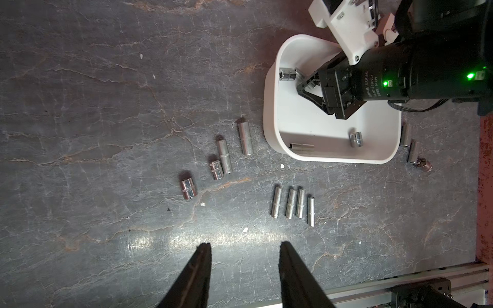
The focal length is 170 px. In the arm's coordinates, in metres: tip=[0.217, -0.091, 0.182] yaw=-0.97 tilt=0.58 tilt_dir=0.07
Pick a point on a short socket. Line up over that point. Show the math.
Short socket: pixel (189, 188)
Going straight down, the gripper lands at: (207, 191)
Offset right in the picture ≈ -0.028 m
Offset up in the picture ≈ 0.009 m
Picture right, in the arm's axes = (cos(yaw), sin(yaw)) = (cos(-0.97), sin(-0.97)) = (0.565, -0.825)
Picture up, in the arm's axes = (-sin(yaw), cos(yaw)) = (0.825, 0.565)
Move = offset right × picture right + offset up × picture up = -0.028 × (0.565, -0.825) + 0.009 × (0.825, 0.565) = (-0.008, 0.028) m
Target = tip + move = (0.217, -0.091) + (-0.008, 0.028) = (0.209, -0.063) m
Distance to move = √((-0.008)² + 0.028²) = 0.029 m
Already lined up (within 0.02 m)? 0.029 ≥ 0.02, so no
